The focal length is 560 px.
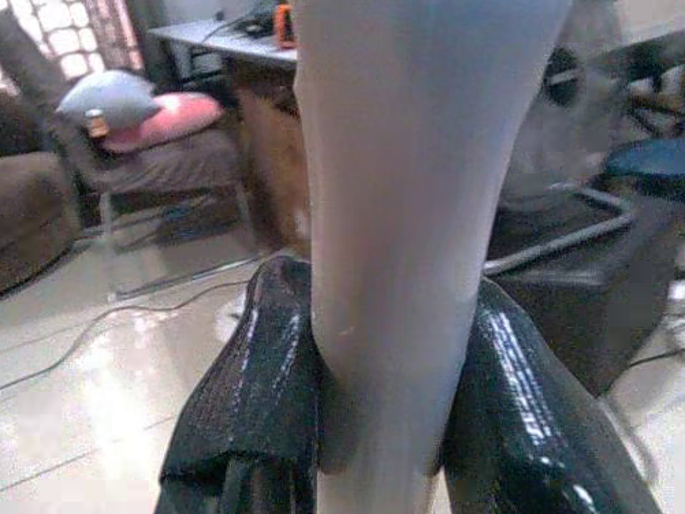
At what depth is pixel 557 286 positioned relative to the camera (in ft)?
2.954

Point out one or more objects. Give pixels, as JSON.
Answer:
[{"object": "pale grey broom handle", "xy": [413, 115]}]

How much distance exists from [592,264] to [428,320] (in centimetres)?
93.2

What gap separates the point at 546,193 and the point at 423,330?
3.062 feet

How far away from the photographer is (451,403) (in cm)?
7.6

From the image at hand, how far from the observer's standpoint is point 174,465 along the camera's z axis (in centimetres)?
6.0

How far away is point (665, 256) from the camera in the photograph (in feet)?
3.420

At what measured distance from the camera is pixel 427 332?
6.5cm

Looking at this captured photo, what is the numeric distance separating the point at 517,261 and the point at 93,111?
3.338 feet

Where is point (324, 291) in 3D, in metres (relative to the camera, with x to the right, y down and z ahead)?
(-0.002, 0.004, 0.066)

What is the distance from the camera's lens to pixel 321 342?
70 mm

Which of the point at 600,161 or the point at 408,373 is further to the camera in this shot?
the point at 600,161

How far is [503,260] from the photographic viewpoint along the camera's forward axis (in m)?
0.930

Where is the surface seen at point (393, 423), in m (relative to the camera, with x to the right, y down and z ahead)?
(0.006, 0.021, 0.073)

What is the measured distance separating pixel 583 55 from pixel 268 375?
3.217 ft

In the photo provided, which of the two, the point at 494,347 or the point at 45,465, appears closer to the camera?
the point at 494,347

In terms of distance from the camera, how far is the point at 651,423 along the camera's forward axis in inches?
37.86

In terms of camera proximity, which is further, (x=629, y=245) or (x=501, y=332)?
(x=629, y=245)
